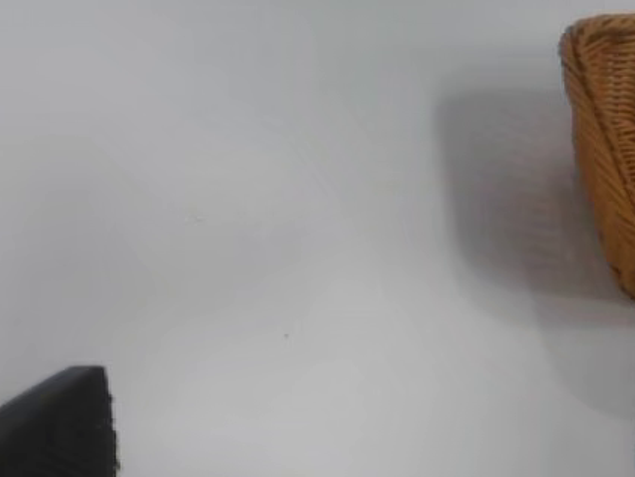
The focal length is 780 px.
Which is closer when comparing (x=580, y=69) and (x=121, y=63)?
(x=580, y=69)

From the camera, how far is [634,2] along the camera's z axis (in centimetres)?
64.1

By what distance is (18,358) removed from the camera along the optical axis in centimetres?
42.4

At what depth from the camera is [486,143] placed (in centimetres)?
53.1

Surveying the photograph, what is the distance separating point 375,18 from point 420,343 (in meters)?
0.30

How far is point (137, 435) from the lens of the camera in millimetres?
396

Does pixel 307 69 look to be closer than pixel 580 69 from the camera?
No

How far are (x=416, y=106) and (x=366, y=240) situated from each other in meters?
0.13

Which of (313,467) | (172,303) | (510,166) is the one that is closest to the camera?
(313,467)

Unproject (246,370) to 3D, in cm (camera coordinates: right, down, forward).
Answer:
(-3.8, 7.1, 41.9)

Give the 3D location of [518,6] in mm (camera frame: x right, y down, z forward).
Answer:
(165, -191, 632)

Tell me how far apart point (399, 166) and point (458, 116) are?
0.07 metres

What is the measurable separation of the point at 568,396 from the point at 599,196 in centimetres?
11.4

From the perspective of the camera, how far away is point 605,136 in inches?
16.58

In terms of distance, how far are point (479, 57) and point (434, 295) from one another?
229mm

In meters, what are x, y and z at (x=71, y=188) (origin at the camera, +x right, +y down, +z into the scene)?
(-0.152, -0.031, 0.501)

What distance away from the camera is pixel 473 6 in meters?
0.63

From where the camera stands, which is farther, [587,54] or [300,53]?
[300,53]

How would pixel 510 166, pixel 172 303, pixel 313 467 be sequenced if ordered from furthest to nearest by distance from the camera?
pixel 510 166 > pixel 172 303 > pixel 313 467

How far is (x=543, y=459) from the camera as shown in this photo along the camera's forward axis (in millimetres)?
385

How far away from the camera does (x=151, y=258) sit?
467mm

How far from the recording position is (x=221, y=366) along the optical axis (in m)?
0.42

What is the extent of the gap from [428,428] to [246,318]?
118 mm
